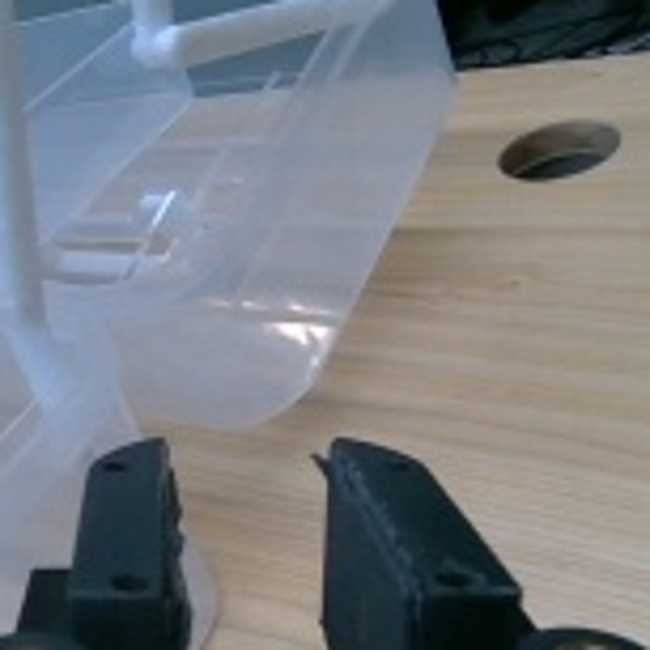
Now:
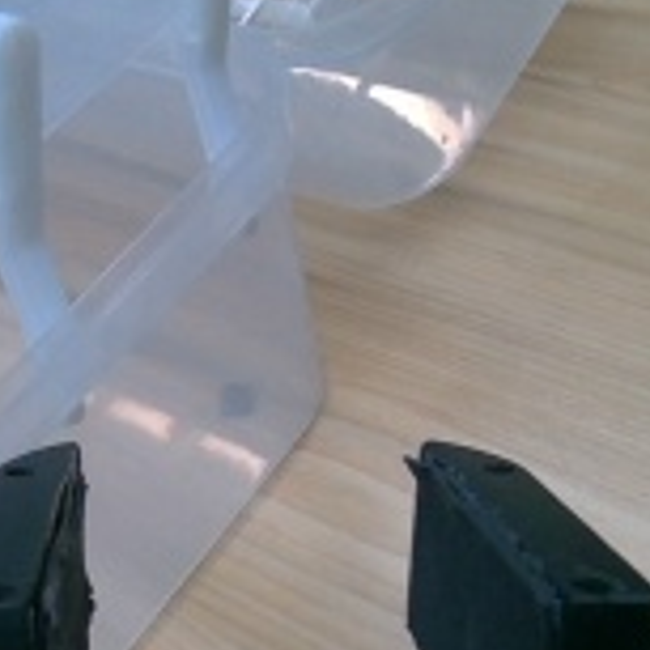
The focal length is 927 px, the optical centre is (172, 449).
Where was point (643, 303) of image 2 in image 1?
[508, 481]
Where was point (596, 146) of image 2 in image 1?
[453, 346]
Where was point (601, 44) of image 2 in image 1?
[449, 259]
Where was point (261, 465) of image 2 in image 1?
out of view
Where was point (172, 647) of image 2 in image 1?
out of view
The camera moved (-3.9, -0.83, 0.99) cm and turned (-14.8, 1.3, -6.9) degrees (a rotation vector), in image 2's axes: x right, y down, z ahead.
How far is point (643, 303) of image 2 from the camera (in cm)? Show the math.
In image 1: (508, 481)
Lens distortion: small
Corrected for the turn = (508, 481) rotated by (14.8, -1.3, 6.9) degrees = (499, 279)
Shift in x = 499 - 643 = -144 px
Pixels from centre = 499 - 172 = 327 px
Depth = (focal length * move right - pixels from centre * move ahead) / shift = (927 * (-3.9) - 327 * 0.99) / (-144) = (-3615.3 - 323.73) / (-144) = -3939.03 / (-144) = 27.4 cm
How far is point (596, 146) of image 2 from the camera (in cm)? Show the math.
In image 1: (453, 346)
Lens distortion: small
Corrected for the turn = (453, 346) rotated by (14.8, -1.3, 6.9) degrees = (472, 129)
Shift in x = 472 - 596 = -124 px
Pixels from centre = 472 - 172 = 300 px
Depth = (focal length * move right - pixels from centre * move ahead) / shift = (927 * (-3.9) - 300 * 0.99) / (-124) = (-3615.3 - 297) / (-124) = -3912.3 / (-124) = 31.6 cm
